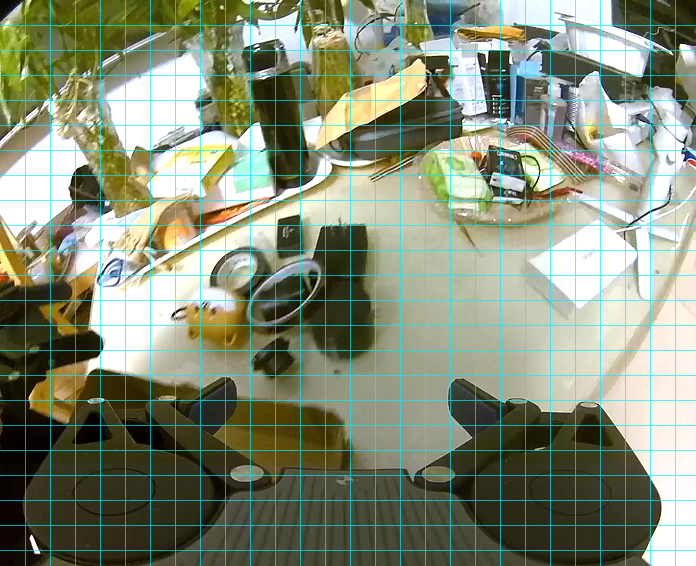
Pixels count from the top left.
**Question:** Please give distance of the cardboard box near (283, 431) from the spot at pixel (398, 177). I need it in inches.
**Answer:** 15.9

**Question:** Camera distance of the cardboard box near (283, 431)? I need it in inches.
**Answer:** 9.1

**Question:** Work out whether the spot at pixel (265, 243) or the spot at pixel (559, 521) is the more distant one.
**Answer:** spot at pixel (265, 243)

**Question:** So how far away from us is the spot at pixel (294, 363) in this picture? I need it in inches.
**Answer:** 11.7

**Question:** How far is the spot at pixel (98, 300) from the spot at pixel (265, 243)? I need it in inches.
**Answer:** 12.0

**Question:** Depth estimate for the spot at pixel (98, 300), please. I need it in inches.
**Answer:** 16.5

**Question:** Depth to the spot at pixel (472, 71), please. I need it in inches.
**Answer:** 20.0

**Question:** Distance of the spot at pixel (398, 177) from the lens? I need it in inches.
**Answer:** 18.8

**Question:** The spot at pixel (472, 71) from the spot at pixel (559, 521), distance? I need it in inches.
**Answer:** 28.7

